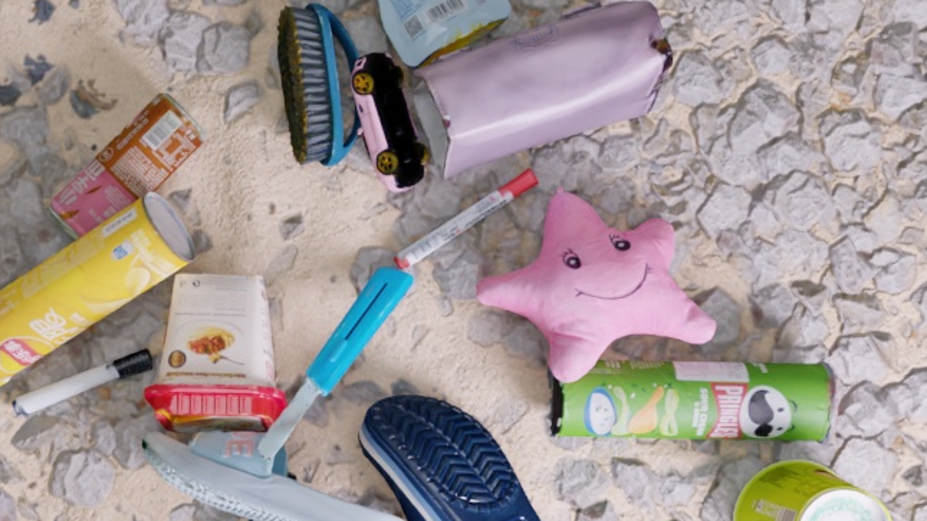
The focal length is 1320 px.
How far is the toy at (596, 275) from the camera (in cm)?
113.3
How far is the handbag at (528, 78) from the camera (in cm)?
110.7
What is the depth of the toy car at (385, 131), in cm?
115.2
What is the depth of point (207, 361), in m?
1.073
